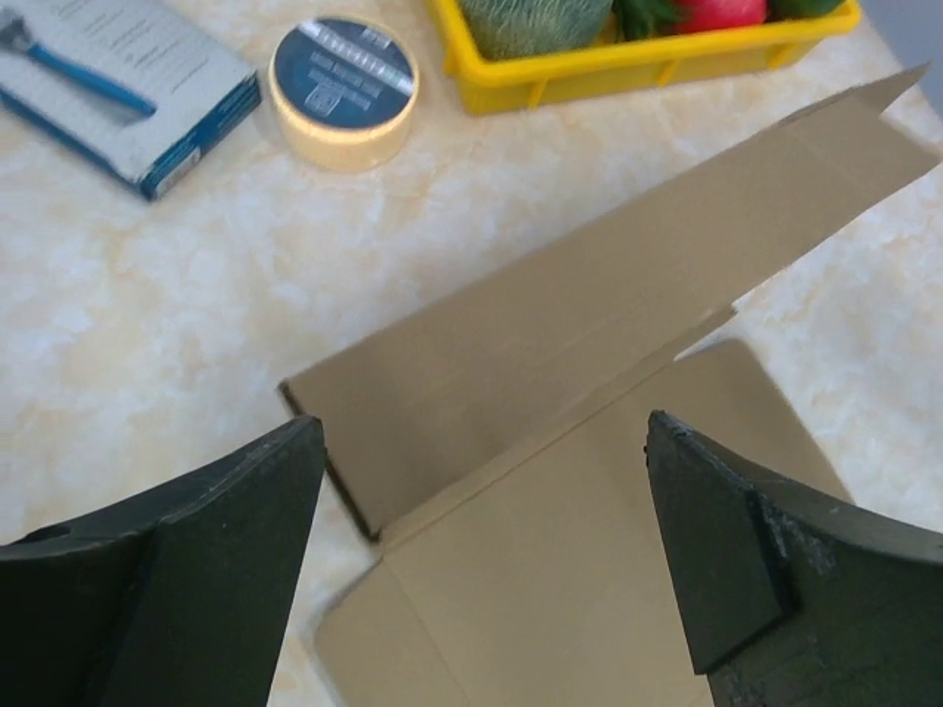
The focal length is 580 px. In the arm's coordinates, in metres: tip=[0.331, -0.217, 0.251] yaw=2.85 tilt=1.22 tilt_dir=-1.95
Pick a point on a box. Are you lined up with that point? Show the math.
Box: at (486, 420)
Spot straight below the gripper: (447, 464)
Error right in the image: about 0.015 m
Error up in the image: about 0.016 m
Image right, in the arm's axes = (cos(yaw), sin(yaw)) = (cos(2.85), sin(2.85)) = (-0.958, 0.287)
Image up, in the arm's axes = (-sin(yaw), cos(yaw)) = (-0.287, -0.958)
Move = error right * image right + error up * image up = 0.015 * (-0.958, 0.287) + 0.016 * (-0.287, -0.958) = (-0.019, -0.011) m
New position = tip + move = (0.331, -0.217) + (-0.019, -0.011) = (0.312, -0.228) m
Distance to move = sqrt((-0.019)^2 + (-0.011)^2) = 0.022 m
Lined up (within 0.02 m)? 0.022 >= 0.02, so no
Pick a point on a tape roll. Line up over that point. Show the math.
Tape roll: at (342, 74)
Spot straight below the gripper: (447, 464)
Error right in the image: about -0.061 m
Error up in the image: about 0.281 m
Image right, in the arm's axes = (cos(yaw), sin(yaw)) = (cos(2.85), sin(2.85)) = (-0.958, 0.287)
Image up, in the arm's axes = (-sin(yaw), cos(yaw)) = (-0.287, -0.958)
Move = error right * image right + error up * image up = -0.061 * (-0.958, 0.287) + 0.281 * (-0.287, -0.958) = (-0.022, -0.287) m
New position = tip + move = (0.331, -0.217) + (-0.022, -0.287) = (0.309, -0.504) m
Distance to move = sqrt((-0.022)^2 + (-0.287)^2) = 0.288 m
Lined up to begin with (within 0.02 m)? 0.288 >= 0.02, so no
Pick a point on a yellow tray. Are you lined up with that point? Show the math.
Yellow tray: at (610, 67)
Spot straight below the gripper: (447, 464)
Error right in the image: about 0.133 m
Error up in the image: about 0.313 m
Image right, in the arm's axes = (cos(yaw), sin(yaw)) = (cos(2.85), sin(2.85)) = (-0.958, 0.287)
Image up, in the arm's axes = (-sin(yaw), cos(yaw)) = (-0.287, -0.958)
Move = error right * image right + error up * image up = 0.133 * (-0.958, 0.287) + 0.313 * (-0.287, -0.958) = (-0.217, -0.262) m
New position = tip + move = (0.331, -0.217) + (-0.217, -0.262) = (0.114, -0.479) m
Distance to move = sqrt((-0.217)^2 + (-0.262)^2) = 0.340 m
Lined up (within 0.02 m)? 0.340 >= 0.02, so no
